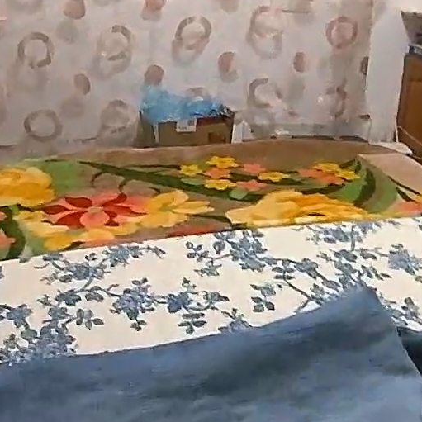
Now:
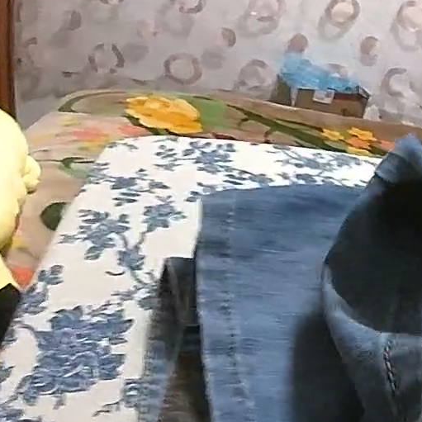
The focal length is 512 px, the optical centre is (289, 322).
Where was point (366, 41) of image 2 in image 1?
[223, 58]
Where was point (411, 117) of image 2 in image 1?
[283, 125]
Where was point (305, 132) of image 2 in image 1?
[162, 174]
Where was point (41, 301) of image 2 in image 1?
out of view
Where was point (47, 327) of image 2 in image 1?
out of view
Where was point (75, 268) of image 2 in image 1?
out of view
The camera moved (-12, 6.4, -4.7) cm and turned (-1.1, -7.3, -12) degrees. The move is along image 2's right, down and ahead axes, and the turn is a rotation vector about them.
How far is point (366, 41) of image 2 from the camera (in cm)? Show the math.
Same point in image 1: (223, 58)
Lens distortion: too large to triangulate
Depth by eye ≈ 187.7 cm
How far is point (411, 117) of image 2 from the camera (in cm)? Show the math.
Same point in image 1: (283, 125)
Lens distortion: too large to triangulate
Depth by eye ≈ 208.0 cm
